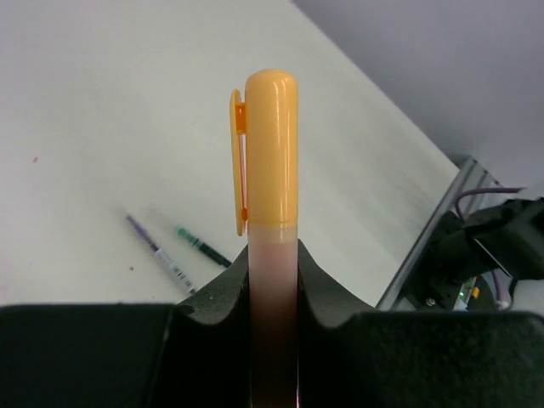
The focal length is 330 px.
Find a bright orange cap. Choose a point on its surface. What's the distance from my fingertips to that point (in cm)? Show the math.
Where the fingertips would meet: pixel (273, 247), depth ≈ 14.9 cm
Bright orange cap: pixel (265, 197), depth ≈ 8.8 cm
Forward = object depth - fingertip depth = 8.8 - 14.9 = -6.1 cm
Right of the fingertips ≈ -0.1 cm
Down from the fingertips ≈ -2.1 cm
Total distance = sqrt(forward^2 + right^2 + down^2) = sqrt((-6.1)^2 + (-0.1)^2 + (-2.1)^2) = 6.5 cm
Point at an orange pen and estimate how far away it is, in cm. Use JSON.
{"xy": [267, 116], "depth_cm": 8.4}
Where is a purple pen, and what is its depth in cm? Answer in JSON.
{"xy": [163, 257], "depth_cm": 30.8}
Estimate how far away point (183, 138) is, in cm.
38.9
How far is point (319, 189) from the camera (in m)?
0.444
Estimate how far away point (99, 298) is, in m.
0.273
